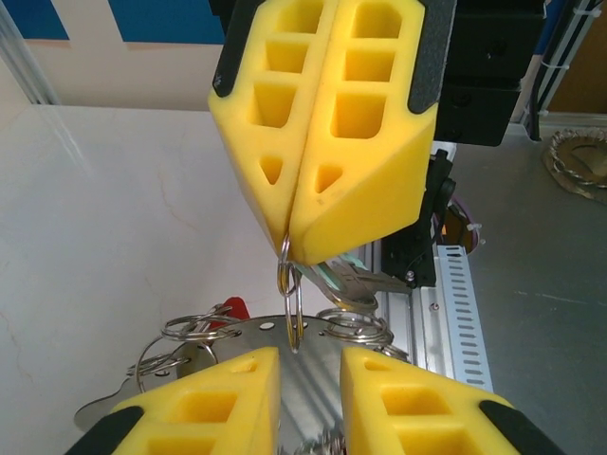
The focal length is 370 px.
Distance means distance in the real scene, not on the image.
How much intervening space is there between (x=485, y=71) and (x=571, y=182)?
2.033 feet

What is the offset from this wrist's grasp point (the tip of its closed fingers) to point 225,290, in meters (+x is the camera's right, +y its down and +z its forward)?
(-0.106, 0.050, 0.402)

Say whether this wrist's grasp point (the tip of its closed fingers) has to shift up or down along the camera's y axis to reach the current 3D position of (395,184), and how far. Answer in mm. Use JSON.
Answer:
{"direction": "up", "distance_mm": 44}

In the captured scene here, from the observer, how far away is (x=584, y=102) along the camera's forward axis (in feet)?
2.334

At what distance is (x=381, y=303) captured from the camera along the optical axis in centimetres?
48.0

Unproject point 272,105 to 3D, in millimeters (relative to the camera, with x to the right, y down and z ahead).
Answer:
(-7, -28, 86)

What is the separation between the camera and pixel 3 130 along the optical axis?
751 mm

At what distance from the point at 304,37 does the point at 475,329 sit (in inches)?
17.89

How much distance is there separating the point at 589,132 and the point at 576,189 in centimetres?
17.0

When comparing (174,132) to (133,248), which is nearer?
(133,248)

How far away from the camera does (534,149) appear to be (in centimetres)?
67.1

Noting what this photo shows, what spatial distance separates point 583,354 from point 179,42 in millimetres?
802

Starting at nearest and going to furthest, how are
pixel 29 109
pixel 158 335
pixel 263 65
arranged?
pixel 263 65, pixel 158 335, pixel 29 109

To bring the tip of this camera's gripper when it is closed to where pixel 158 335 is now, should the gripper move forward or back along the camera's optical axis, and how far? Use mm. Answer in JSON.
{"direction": "forward", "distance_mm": 361}

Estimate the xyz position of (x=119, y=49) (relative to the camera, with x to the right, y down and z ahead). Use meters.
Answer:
(-0.367, -0.352, 0.733)

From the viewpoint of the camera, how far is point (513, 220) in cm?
56.4

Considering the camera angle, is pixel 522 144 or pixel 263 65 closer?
pixel 263 65

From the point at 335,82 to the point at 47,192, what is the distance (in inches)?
27.77

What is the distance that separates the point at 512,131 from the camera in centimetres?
70.8

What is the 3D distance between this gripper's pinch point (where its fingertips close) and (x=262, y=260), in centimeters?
43.8

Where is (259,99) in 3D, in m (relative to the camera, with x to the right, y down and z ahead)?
(-0.010, -0.030, 0.086)

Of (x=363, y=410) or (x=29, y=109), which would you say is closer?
(x=363, y=410)

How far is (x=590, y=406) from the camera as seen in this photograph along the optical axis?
39.2 centimetres

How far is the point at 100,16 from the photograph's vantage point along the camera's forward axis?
2.261 feet

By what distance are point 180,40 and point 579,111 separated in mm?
788

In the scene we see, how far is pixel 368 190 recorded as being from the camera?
76 mm

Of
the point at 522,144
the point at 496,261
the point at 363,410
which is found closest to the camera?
the point at 363,410
